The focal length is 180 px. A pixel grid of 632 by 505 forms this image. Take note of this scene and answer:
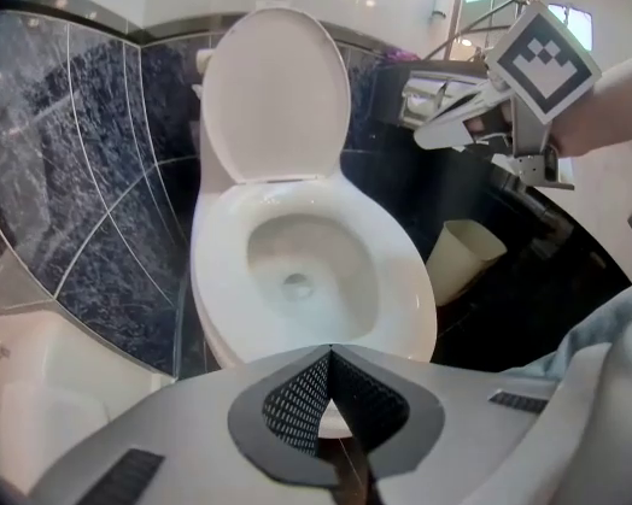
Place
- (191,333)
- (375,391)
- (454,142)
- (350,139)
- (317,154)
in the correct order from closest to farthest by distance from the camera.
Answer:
1. (375,391)
2. (454,142)
3. (317,154)
4. (191,333)
5. (350,139)

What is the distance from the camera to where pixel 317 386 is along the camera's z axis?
0.291 feet

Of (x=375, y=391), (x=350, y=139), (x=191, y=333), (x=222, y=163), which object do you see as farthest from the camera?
(x=350, y=139)

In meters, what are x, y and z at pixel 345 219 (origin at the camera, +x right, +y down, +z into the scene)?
(0.064, -0.072, 0.390)

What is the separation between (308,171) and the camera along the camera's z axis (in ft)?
1.507

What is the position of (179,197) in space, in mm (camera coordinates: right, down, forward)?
(-555, -222, 634)

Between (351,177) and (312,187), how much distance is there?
1.556ft

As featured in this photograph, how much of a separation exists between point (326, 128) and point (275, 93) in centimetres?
15.1

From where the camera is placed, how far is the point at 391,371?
69 mm

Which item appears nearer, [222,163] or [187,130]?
[222,163]

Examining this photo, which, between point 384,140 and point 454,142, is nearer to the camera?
point 454,142

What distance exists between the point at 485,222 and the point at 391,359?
2.705 feet

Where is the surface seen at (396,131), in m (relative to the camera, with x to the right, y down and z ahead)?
(0.361, -0.560, 0.702)

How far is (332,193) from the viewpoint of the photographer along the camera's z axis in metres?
0.424

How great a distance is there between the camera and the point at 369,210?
15.35 inches

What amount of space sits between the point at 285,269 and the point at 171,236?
52.2 centimetres

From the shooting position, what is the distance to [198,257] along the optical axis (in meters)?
0.257

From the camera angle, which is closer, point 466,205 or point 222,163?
point 222,163

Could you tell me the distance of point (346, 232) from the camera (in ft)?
1.292

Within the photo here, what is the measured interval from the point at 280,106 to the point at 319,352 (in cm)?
49.0

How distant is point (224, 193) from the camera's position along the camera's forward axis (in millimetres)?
394

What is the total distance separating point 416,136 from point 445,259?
0.533 meters

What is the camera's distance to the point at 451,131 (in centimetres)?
13.2
